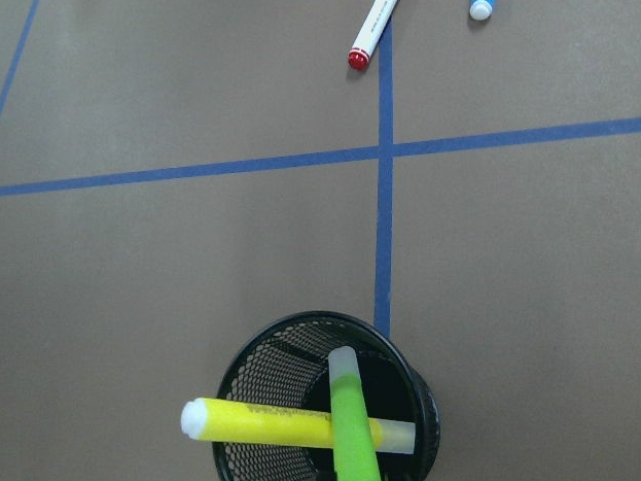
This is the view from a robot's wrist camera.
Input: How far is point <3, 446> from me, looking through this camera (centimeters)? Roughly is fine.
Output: Around 35 cm.
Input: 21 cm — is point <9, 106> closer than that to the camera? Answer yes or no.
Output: no
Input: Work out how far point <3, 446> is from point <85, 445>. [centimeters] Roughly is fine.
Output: It comes to 8 cm.
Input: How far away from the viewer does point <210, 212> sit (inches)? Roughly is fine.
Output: That's 14 in.
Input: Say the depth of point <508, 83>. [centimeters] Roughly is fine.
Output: I'd say 32 cm.
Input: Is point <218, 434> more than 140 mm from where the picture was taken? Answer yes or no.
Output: yes
